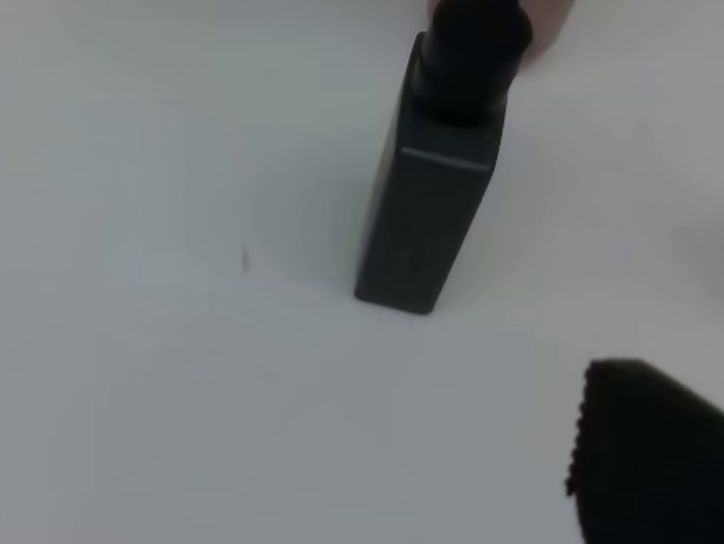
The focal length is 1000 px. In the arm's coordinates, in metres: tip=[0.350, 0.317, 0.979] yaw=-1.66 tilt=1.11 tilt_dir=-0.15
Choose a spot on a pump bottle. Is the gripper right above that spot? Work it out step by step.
Pump bottle: pixel (438, 166)
Going straight down, the gripper lands: below the image
Offset right in the image ≈ 0.083 m
Offset up in the image ≈ 0.151 m
Image right, in the arm's axes = (cos(yaw), sin(yaw)) = (cos(-1.66), sin(-1.66)) = (-0.089, -0.996)
Image up, in the arm's axes = (-sin(yaw), cos(yaw)) = (0.996, -0.089)
Move = offset right · image right + offset up · image up = 0.083 · (-0.089, -0.996) + 0.151 · (0.996, -0.089) = (0.143, -0.096) m
Target = tip + move = (0.350, 0.317) + (0.143, -0.096) = (0.493, 0.221) m
Distance to move = √(0.143² + (-0.096)²) = 0.172 m
Lined up (within 0.02 m)? 0.172 ≥ 0.02, so no
